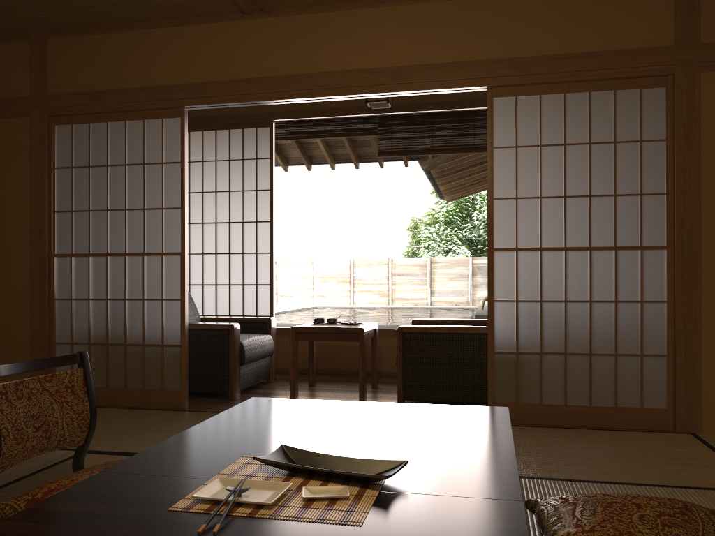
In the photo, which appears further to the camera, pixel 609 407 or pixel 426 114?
pixel 426 114

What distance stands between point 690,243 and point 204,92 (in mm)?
2981

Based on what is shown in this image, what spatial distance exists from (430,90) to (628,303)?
161 inches

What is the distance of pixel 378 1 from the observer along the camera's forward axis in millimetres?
3681

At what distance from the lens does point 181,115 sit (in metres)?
3.97

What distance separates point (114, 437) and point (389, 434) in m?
1.98

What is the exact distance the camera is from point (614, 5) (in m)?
3.41

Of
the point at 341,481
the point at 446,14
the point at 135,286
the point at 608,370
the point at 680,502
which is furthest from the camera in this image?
the point at 135,286

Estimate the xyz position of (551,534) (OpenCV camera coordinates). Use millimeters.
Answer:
(526, 689, 1676)

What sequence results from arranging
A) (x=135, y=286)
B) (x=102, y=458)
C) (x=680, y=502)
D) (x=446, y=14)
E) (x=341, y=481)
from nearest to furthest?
(x=341, y=481)
(x=680, y=502)
(x=102, y=458)
(x=446, y=14)
(x=135, y=286)

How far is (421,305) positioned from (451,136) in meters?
6.32

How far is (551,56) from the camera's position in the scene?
3466mm

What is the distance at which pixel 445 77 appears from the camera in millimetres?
3589

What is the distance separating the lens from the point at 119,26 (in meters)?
4.04

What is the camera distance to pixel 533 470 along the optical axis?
2.67 meters

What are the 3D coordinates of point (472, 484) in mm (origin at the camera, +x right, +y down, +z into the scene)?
(260, 462, 1400)

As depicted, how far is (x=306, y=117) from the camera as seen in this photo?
5514 millimetres

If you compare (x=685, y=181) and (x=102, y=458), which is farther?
(x=685, y=181)

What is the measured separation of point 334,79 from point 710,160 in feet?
7.05

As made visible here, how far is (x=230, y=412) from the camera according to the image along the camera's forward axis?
218 cm

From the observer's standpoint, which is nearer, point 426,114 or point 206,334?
point 206,334

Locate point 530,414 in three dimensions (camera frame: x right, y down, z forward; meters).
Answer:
(0.98, 0.76, 3.52)

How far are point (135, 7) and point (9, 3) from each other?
2.45ft
